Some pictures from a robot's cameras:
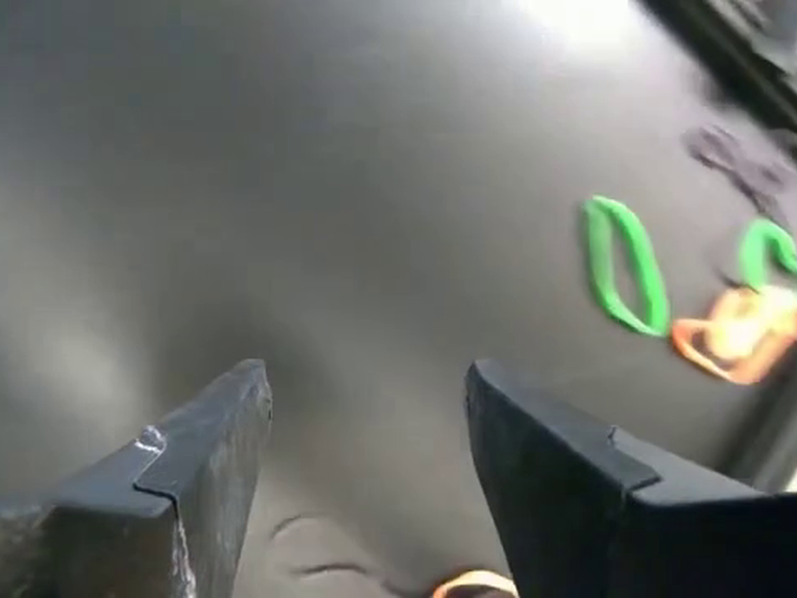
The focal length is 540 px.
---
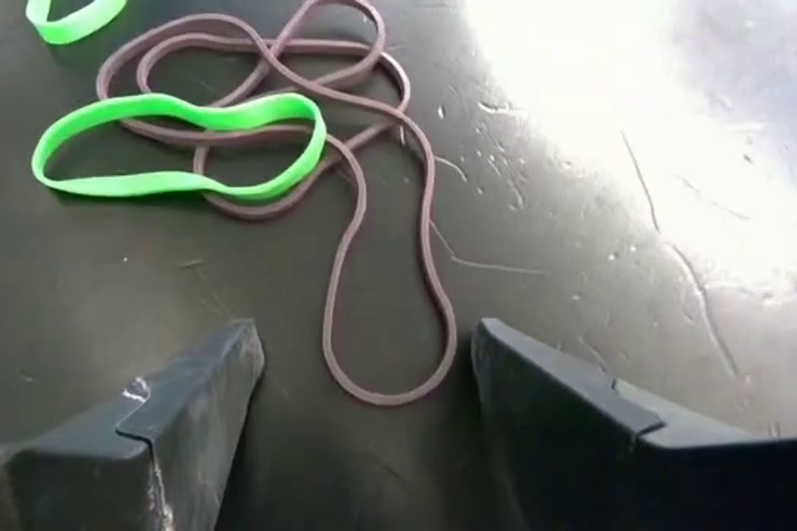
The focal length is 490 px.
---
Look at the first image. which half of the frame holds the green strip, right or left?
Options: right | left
right
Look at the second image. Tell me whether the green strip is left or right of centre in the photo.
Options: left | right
left
